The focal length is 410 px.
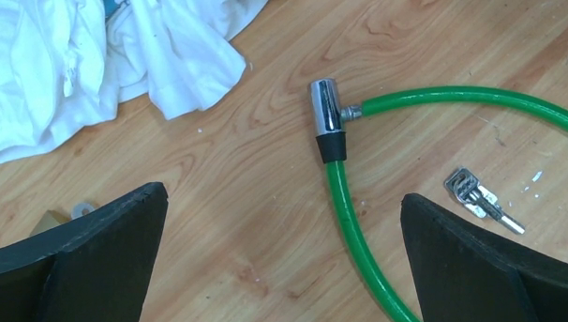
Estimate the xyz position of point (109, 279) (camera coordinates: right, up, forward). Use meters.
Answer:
(-0.045, -0.030, 0.105)

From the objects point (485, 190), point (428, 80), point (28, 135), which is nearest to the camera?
point (485, 190)

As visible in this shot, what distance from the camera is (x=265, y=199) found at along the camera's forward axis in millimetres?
297

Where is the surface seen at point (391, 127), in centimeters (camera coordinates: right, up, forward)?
(7.8, 2.5, 29.3)

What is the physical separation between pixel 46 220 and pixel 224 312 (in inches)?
5.91

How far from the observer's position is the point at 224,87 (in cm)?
29.7

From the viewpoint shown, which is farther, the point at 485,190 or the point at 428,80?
the point at 428,80

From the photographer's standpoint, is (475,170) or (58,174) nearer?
(475,170)

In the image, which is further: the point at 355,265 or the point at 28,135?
the point at 28,135

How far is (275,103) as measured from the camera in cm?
30.8

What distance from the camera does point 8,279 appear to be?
6.7 centimetres

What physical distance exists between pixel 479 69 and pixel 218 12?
192 millimetres

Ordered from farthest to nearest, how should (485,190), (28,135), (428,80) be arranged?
1. (28,135)
2. (428,80)
3. (485,190)

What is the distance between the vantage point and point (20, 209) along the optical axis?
1.064 ft

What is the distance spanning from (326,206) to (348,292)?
60 mm

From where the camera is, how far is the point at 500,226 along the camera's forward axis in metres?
0.272

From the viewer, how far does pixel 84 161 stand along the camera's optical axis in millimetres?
323

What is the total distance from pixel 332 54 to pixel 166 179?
6.26 inches

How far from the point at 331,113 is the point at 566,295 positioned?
224 mm

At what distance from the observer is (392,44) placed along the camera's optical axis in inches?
11.92

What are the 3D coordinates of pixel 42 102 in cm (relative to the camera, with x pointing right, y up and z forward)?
(-17.8, 4.3, 29.5)

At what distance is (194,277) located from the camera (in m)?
0.296

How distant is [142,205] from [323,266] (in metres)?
0.183
